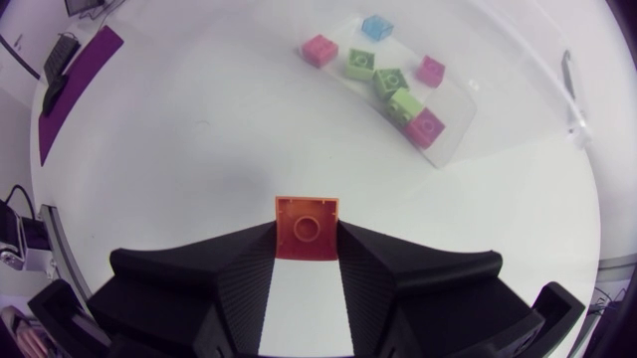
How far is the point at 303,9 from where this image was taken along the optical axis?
29.6 cm

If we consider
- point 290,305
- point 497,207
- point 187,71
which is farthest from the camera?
point 187,71

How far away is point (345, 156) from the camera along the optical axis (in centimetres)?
22.6

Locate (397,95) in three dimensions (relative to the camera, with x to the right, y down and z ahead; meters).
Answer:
(0.089, -0.072, 0.209)

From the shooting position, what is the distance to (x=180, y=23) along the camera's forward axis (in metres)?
0.298

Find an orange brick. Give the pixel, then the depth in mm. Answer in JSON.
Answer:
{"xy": [306, 224], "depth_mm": 101}

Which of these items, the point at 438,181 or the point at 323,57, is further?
the point at 323,57

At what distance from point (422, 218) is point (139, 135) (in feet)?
1.154

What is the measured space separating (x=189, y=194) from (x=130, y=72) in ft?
0.874

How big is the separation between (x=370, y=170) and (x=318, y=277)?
0.383 ft

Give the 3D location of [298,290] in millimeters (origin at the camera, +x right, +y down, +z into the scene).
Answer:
(-11, 115, 189)

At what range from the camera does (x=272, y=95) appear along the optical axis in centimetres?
24.6

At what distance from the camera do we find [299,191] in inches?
8.50

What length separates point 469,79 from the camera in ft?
0.859

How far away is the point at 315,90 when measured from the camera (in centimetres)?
24.8

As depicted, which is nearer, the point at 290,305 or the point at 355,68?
the point at 290,305

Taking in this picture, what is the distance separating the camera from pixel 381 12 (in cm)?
29.6

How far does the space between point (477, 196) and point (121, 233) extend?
43.2cm
